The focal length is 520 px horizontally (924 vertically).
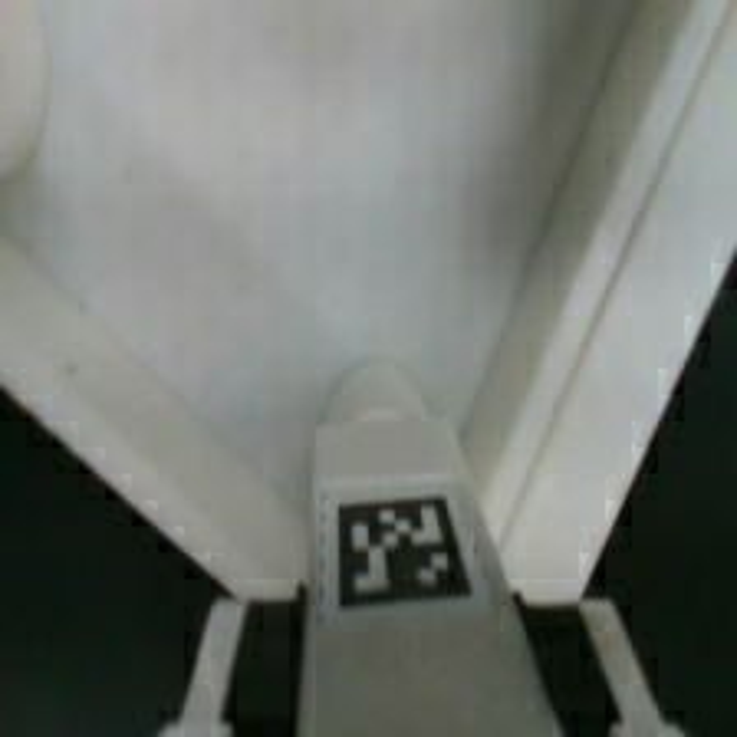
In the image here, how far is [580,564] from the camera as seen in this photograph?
0.125m

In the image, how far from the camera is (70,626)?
0.153 meters

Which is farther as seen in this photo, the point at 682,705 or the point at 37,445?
the point at 682,705

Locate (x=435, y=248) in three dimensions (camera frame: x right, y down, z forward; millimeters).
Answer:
(17, -17, 139)

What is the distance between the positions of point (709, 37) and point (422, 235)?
0.220 feet

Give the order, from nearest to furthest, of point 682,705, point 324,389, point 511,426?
1. point 511,426
2. point 324,389
3. point 682,705

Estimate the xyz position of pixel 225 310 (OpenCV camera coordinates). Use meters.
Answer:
(-0.040, -0.008, 0.139)

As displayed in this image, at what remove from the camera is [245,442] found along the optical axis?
14.5 cm

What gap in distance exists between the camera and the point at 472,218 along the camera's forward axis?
0.138m

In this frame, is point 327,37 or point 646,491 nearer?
point 327,37

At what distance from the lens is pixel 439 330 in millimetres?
142

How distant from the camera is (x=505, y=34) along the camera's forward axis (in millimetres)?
132

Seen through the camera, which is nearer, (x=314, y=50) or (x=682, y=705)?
(x=314, y=50)

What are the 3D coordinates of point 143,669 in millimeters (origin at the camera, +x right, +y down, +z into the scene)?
(-69, 52, 157)

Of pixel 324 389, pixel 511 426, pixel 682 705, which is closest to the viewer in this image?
pixel 511 426

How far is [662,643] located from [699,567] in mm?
17

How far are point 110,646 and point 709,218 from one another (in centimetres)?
17.0

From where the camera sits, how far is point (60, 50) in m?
0.128

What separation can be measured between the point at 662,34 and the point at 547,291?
0.128 ft

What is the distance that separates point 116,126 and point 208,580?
0.074 meters

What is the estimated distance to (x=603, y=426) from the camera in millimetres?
120

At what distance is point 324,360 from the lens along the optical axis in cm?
14.2

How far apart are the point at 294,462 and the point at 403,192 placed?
0.052 meters
